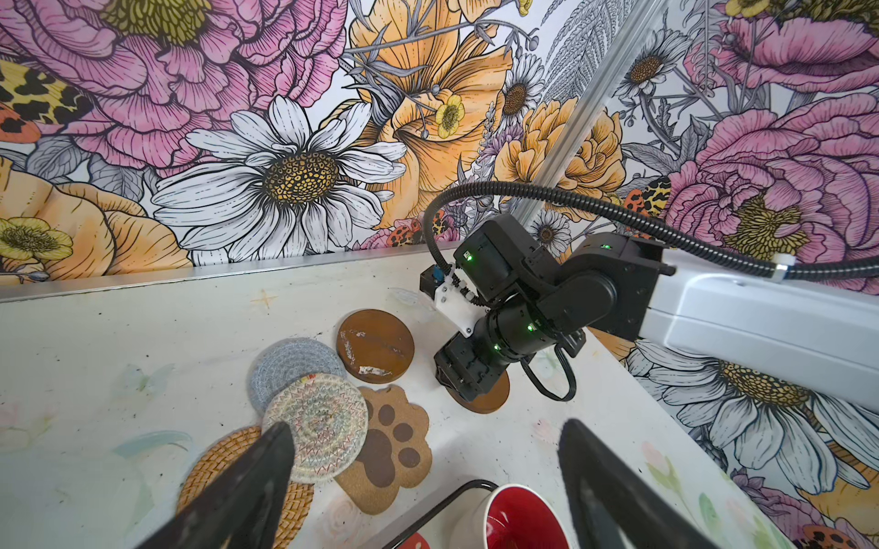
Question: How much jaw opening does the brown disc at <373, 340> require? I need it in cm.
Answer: It measures about 10.8 cm.

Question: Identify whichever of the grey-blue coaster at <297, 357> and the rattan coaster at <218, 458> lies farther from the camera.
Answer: The grey-blue coaster is farther.

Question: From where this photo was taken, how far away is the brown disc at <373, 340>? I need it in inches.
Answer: The depth is 17.2 in.

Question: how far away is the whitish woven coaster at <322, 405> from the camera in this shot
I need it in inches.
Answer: Roughly 13.7 in.

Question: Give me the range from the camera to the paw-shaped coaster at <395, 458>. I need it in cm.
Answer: About 34.1 cm.

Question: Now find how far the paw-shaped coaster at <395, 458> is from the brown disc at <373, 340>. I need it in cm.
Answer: Around 14.5 cm.

